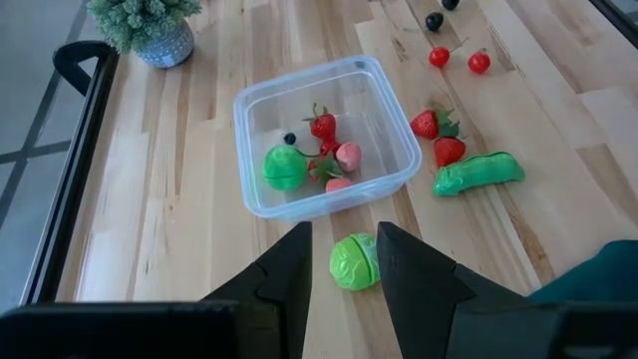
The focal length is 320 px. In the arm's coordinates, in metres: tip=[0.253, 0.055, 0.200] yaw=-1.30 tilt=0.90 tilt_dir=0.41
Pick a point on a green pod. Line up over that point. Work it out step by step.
Green pod: at (490, 169)
Where the gripper would land: (377, 325)
Gap right in the picture: about 0.125 m
Gap up in the picture: about 0.137 m
Picture right, in the arm's axes = (cos(yaw), sin(yaw)) = (cos(-1.30), sin(-1.30)) = (0.267, -0.964)
Picture up, in the arm's axes = (-sin(yaw), cos(yaw)) = (0.964, 0.267)
Move = gap right * picture right + gap up * picture up = 0.125 * (0.267, -0.964) + 0.137 * (0.964, 0.267) = (0.165, -0.084) m
Target = tip + move = (0.253, 0.055) + (0.165, -0.084) = (0.418, -0.029) m
Length of the move = sqrt(0.165^2 + (-0.084)^2) = 0.185 m
Lined up to begin with (within 0.02 m)? 0.185 >= 0.02, so no
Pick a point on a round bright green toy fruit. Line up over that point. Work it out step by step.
Round bright green toy fruit: at (353, 257)
Where the gripper would land: (377, 325)
Gap right in the picture: about -0.015 m
Gap up in the picture: about 0.053 m
Picture right, in the arm's axes = (cos(yaw), sin(yaw)) = (cos(-1.30), sin(-1.30)) = (0.267, -0.964)
Picture up, in the arm's axes = (-sin(yaw), cos(yaw)) = (0.964, 0.267)
Move = gap right * picture right + gap up * picture up = -0.015 * (0.267, -0.964) + 0.053 * (0.964, 0.267) = (0.047, 0.029) m
Target = tip + move = (0.253, 0.055) + (0.047, 0.029) = (0.300, 0.084) m
Length of the move = sqrt(0.047^2 + 0.029^2) = 0.055 m
Lined up to begin with (within 0.02 m)? 0.055 >= 0.02, so no
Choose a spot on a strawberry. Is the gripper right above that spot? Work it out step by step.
Strawberry: at (449, 146)
Where the gripper would land: (377, 325)
Gap right in the picture: about 0.092 m
Gap up in the picture: about 0.170 m
Picture right, in the arm's axes = (cos(yaw), sin(yaw)) = (cos(-1.30), sin(-1.30)) = (0.267, -0.964)
Picture up, in the arm's axes = (-sin(yaw), cos(yaw)) = (0.964, 0.267)
Move = gap right * picture right + gap up * picture up = 0.092 * (0.267, -0.964) + 0.170 * (0.964, 0.267) = (0.188, -0.043) m
Target = tip + move = (0.253, 0.055) + (0.188, -0.043) = (0.441, 0.012) m
Length of the move = sqrt(0.188^2 + (-0.043)^2) = 0.193 m
Lined up (within 0.02 m)? 0.193 >= 0.02, so no
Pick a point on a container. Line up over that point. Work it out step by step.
Container: at (346, 85)
Where the gripper would land: (377, 325)
Gap right in the picture: about -0.013 m
Gap up in the picture: about 0.268 m
Picture right, in the arm's axes = (cos(yaw), sin(yaw)) = (cos(-1.30), sin(-1.30)) = (0.267, -0.964)
Picture up, in the arm's axes = (-sin(yaw), cos(yaw)) = (0.964, 0.267)
Move = gap right * picture right + gap up * picture up = -0.013 * (0.267, -0.964) + 0.268 * (0.964, 0.267) = (0.255, 0.084) m
Target = tip + move = (0.253, 0.055) + (0.255, 0.084) = (0.508, 0.139) m
Length of the move = sqrt(0.255^2 + 0.084^2) = 0.268 m
Lined up to begin with (within 0.02 m)? 0.268 >= 0.02, so no
